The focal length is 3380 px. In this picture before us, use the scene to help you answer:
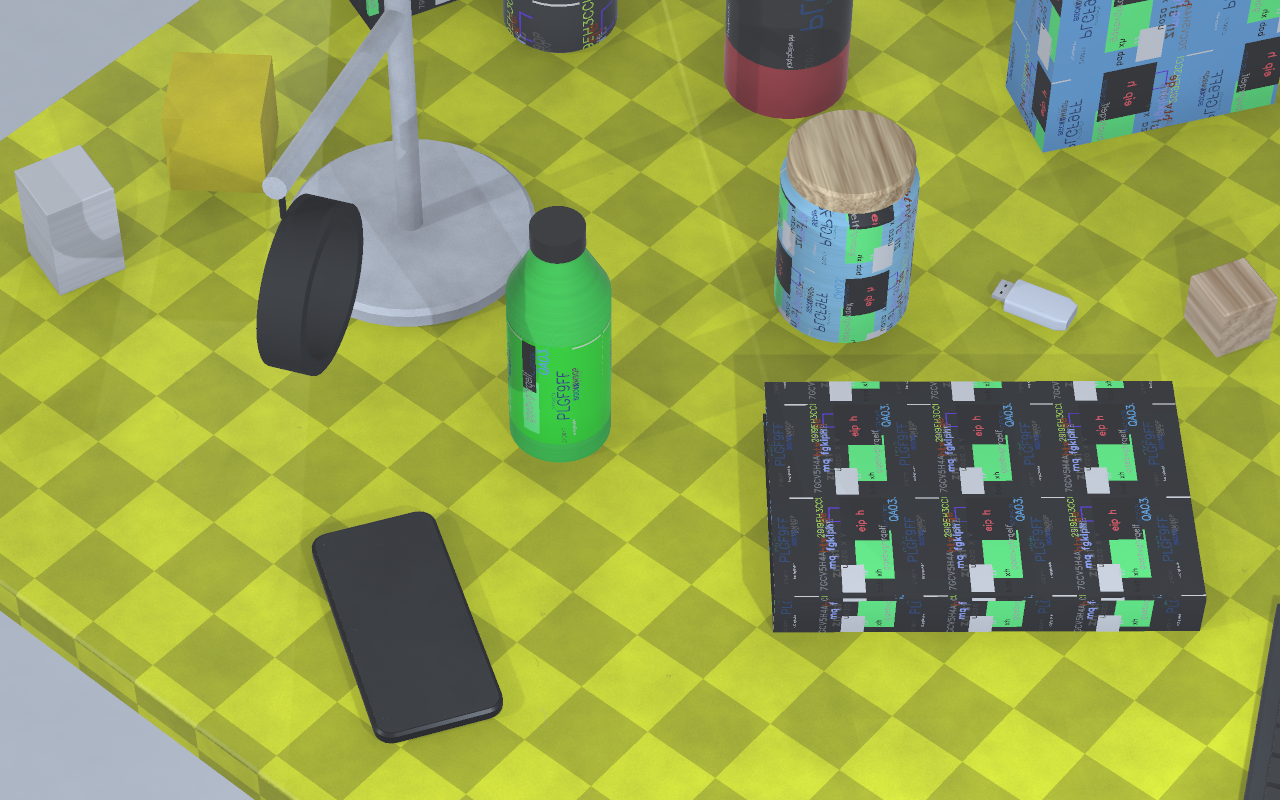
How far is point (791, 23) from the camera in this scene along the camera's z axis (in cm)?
199.3

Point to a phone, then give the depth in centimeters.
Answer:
(406, 627), 177.4 centimeters

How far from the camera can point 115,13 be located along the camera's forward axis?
3488 mm

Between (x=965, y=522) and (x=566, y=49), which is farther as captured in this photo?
(x=566, y=49)

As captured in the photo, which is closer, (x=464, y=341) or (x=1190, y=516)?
(x=1190, y=516)

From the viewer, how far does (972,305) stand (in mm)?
1946

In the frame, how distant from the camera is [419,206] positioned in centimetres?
195.3

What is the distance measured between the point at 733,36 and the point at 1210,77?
0.942ft

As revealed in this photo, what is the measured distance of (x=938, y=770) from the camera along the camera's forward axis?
1725mm

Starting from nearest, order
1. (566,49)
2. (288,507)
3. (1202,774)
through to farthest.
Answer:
(1202,774) < (288,507) < (566,49)

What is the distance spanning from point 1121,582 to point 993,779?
13.3 centimetres

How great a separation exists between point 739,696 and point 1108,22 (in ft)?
1.583

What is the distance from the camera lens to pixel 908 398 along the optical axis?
186.0cm

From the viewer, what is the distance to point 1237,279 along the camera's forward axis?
1.912 meters

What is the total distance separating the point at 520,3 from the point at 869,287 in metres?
0.322

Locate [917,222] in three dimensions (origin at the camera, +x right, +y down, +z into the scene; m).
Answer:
(0.164, -0.105, 1.991)

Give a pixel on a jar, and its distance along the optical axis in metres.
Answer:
(846,226), 1.848 metres

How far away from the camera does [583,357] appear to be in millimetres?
1804

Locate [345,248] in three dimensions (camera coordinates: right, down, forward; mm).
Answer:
(-155, -80, 1781)
